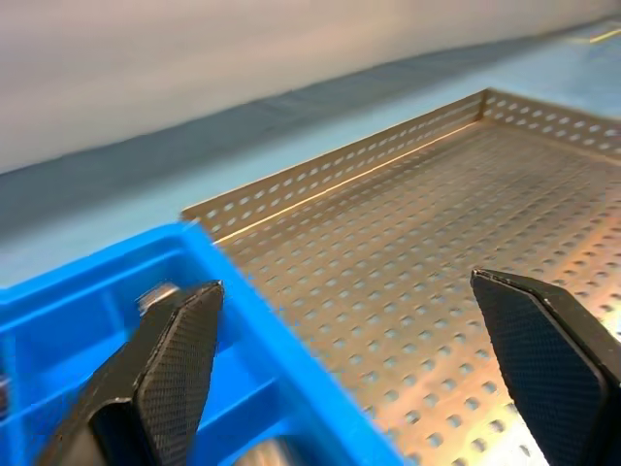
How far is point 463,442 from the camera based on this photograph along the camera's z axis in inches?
7.74

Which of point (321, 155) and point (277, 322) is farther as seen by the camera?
point (321, 155)

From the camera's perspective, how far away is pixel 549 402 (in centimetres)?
7.3

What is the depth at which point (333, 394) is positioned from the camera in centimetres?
16.1

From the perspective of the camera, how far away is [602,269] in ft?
0.933

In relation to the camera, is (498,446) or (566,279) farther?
(566,279)

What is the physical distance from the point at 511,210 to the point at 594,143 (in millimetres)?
158

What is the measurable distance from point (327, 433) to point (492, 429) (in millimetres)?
104

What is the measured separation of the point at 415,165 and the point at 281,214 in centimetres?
16.9

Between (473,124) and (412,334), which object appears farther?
(473,124)

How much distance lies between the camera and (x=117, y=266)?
24.3 cm

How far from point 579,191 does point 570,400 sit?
37.5 centimetres

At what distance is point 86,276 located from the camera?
0.234m

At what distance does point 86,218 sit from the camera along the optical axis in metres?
0.391

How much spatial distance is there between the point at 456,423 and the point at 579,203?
26.1cm

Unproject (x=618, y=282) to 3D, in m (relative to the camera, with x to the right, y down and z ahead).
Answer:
(0.222, 0.034, 0.272)

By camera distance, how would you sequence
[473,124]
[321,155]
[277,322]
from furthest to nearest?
[473,124]
[321,155]
[277,322]

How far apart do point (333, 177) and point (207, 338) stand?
32.5 cm

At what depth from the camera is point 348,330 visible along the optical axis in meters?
0.258

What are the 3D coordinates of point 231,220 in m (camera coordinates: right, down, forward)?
(-0.073, -0.014, 0.351)

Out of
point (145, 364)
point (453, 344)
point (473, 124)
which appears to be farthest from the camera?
point (473, 124)

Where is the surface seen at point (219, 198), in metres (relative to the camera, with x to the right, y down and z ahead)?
(-0.080, -0.033, 0.337)

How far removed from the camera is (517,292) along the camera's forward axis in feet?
0.273
